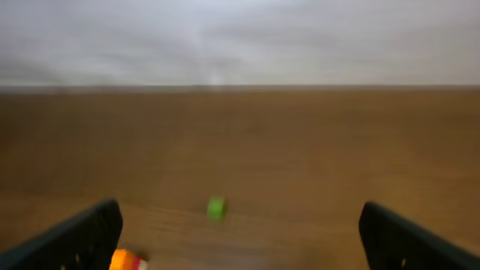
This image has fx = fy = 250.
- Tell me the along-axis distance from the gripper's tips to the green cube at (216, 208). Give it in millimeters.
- about 270 millimeters
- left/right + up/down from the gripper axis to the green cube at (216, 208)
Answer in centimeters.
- left by 4.8 centimeters, then down by 26.3 centimeters
